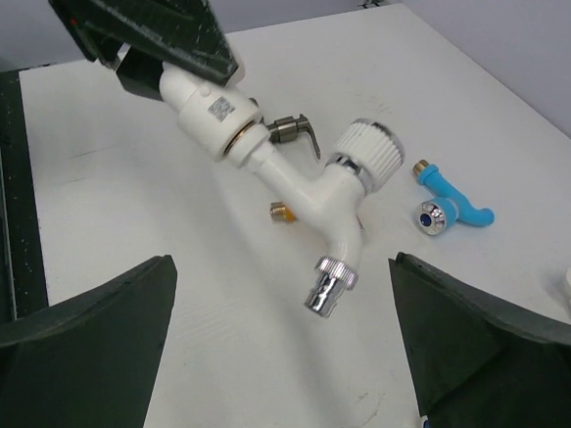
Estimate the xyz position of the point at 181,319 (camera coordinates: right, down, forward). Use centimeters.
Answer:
(-9.8, 10.0, 35.8)

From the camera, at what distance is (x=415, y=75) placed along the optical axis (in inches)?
24.44

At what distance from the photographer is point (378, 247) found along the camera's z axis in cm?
42.0

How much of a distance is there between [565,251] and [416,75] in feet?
1.13

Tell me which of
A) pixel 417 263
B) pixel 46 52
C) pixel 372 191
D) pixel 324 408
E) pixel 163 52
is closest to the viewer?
pixel 417 263

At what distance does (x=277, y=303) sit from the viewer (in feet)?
1.23

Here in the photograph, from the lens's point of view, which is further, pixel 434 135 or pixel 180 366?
pixel 434 135

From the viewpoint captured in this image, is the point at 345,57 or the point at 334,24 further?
the point at 334,24

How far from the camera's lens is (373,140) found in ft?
0.66

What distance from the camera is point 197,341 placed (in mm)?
347

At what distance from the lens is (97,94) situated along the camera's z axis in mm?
542

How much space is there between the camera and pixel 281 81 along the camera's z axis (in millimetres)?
586

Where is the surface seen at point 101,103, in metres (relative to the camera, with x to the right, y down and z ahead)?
(-0.257, -0.154, 0.532)

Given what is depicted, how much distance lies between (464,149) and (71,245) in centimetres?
50.1

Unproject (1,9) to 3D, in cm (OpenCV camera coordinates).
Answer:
(-41.8, -30.1, 56.3)

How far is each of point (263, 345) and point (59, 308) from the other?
277 mm

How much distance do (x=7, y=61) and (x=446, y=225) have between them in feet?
2.31

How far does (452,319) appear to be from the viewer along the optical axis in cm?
9.6

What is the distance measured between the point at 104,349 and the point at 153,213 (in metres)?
0.35

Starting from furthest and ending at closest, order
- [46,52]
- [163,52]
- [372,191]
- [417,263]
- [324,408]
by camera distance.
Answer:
[46,52]
[324,408]
[372,191]
[163,52]
[417,263]

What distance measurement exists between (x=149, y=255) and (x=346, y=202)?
0.880 ft

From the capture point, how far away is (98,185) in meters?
0.45

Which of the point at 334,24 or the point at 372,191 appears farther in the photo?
the point at 334,24
